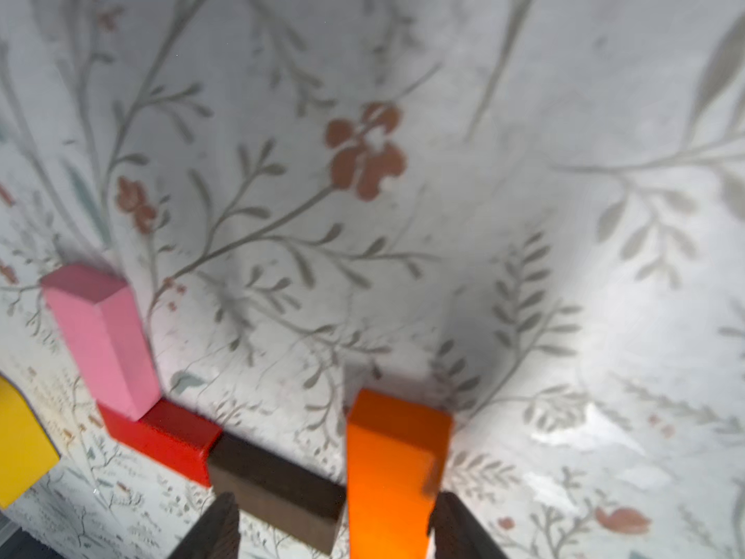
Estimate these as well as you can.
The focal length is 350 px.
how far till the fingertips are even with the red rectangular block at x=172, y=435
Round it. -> 5 cm
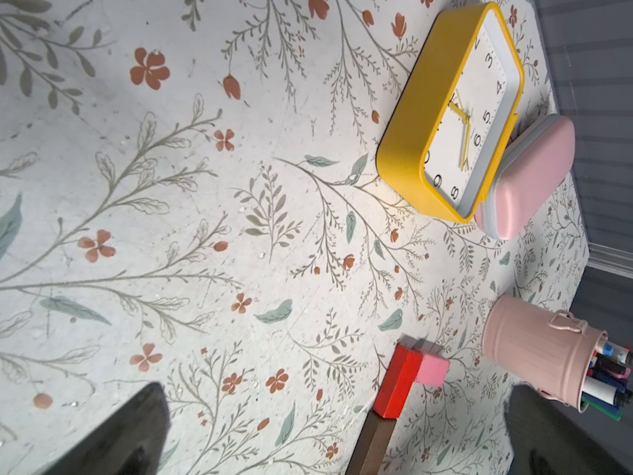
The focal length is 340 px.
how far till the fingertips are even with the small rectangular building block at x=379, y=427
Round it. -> 13 cm
